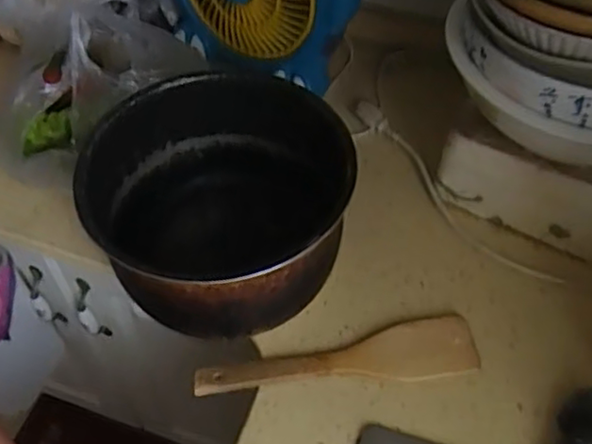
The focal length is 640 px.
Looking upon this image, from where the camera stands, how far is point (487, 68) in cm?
52.3

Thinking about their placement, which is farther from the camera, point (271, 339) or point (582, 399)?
point (271, 339)

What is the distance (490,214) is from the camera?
64.4 cm

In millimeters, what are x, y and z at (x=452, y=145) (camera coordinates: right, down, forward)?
(148, -72, 610)

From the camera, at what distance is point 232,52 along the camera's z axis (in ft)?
2.541

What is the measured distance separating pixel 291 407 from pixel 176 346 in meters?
0.353

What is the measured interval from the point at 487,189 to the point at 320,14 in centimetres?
26.7

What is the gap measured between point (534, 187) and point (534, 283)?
0.307ft

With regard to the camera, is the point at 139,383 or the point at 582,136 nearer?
the point at 582,136

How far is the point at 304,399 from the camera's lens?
21.72 inches

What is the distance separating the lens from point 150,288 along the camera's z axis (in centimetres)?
51.4

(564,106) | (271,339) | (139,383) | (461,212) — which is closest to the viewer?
(564,106)

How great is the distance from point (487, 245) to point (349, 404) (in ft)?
0.709

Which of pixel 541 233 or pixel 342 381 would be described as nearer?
pixel 342 381

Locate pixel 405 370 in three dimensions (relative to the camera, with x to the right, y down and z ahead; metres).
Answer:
(0.094, 0.127, 0.550)

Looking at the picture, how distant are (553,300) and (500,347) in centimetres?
7.1

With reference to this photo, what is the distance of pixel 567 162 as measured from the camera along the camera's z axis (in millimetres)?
559

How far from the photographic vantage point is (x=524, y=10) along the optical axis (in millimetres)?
473

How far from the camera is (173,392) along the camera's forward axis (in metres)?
0.997

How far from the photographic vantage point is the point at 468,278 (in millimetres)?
616

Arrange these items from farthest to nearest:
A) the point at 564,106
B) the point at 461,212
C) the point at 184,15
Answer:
1. the point at 184,15
2. the point at 461,212
3. the point at 564,106

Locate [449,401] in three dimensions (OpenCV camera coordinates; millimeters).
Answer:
(127, 148, 534)

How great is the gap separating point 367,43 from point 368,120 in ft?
0.464
